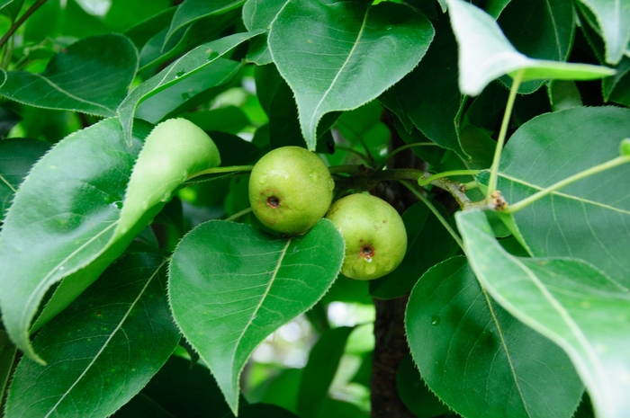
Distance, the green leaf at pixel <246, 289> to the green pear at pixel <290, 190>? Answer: The Euclidean distance from the green leaf at pixel <246, 289> to the green pear at pixel <290, 190> measures 1.6 inches.
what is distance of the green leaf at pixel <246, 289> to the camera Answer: Along the camera's viewing axis, the green leaf at pixel <246, 289> is 12.0 inches out.
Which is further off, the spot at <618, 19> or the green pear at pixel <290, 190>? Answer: When the spot at <618, 19> and the green pear at pixel <290, 190> are compared by camera distance, the farther is the green pear at pixel <290, 190>.
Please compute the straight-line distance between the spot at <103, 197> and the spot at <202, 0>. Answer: The straight-line distance between the spot at <103, 197> and the spot at <202, 0> is 5.0 inches.
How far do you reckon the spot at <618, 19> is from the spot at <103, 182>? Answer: In the real scene, the spot at <618, 19> and the spot at <103, 182> are separated by 7.3 inches, point to point.
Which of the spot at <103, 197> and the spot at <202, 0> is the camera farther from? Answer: Of the spot at <103, 197> and the spot at <202, 0>, the more distant from the viewpoint is the spot at <202, 0>.
